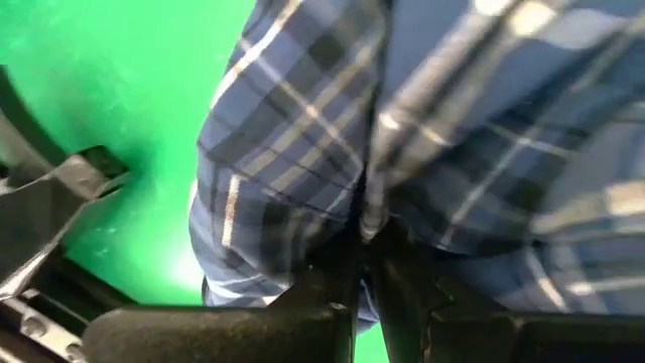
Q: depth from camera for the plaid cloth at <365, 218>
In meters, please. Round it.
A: 0.09 m
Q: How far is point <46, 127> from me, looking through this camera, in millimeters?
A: 127 mm
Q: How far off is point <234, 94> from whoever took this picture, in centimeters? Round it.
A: 8 cm
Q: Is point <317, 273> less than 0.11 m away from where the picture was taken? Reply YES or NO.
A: YES
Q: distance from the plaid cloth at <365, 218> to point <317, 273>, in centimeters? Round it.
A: 3 cm
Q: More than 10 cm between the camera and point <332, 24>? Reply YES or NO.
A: NO
